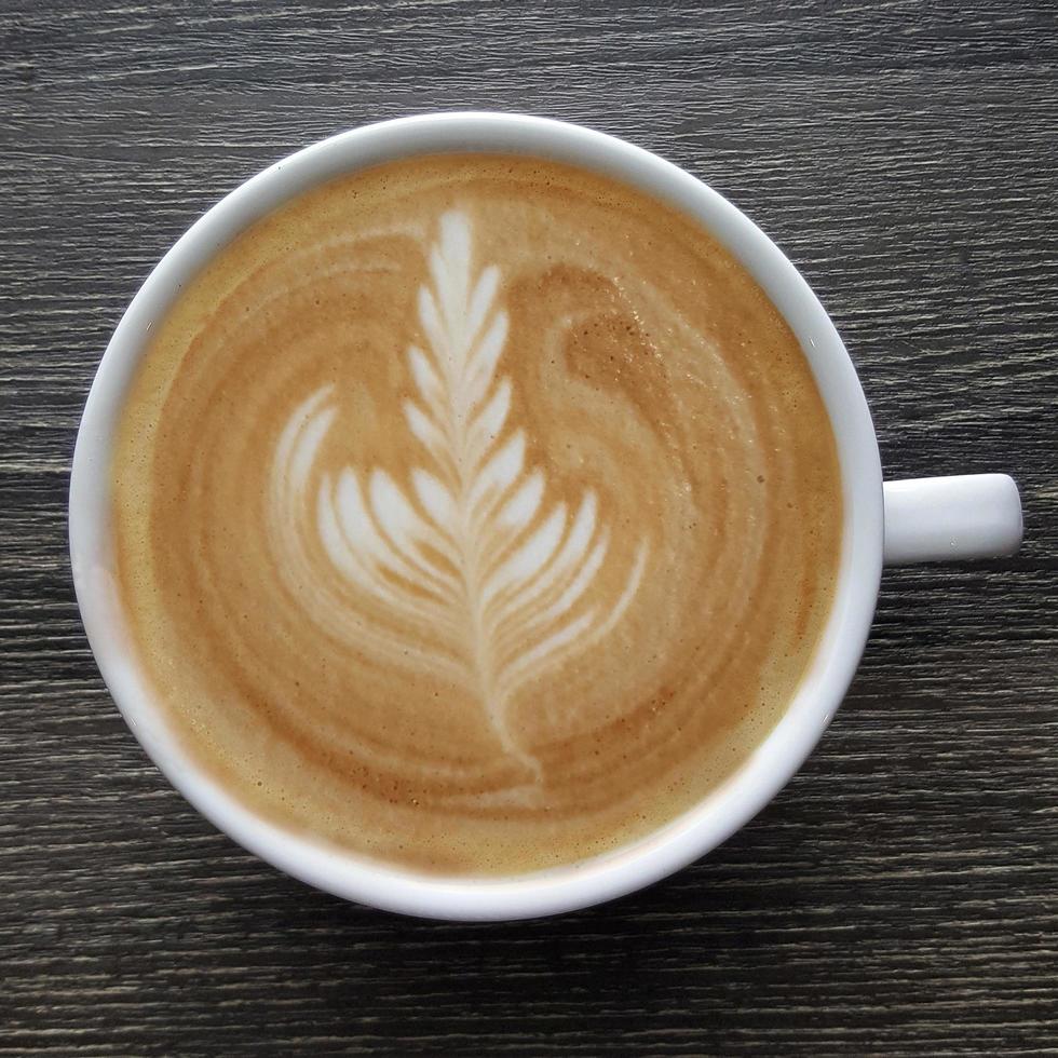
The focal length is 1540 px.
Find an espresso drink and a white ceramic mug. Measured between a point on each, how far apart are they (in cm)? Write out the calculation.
Espresso drink: pixel (475, 516), depth ≈ 19.9 cm
White ceramic mug: pixel (848, 625), depth ≈ 19.8 cm
Gap in the image plane ≈ 5.0 cm
Depth gap = 19.9 - 19.8 = 0.1 cm
Total distance = sqrt(gap in the image plane^2 + depth gap^2) = sqrt(5.0^2 + 0.1^2) = 5.0 cm
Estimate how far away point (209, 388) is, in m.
0.198
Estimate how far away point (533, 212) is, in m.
0.199
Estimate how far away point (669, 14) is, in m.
0.229
